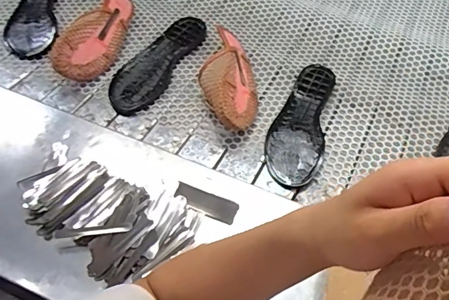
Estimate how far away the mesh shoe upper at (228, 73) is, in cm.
73.1
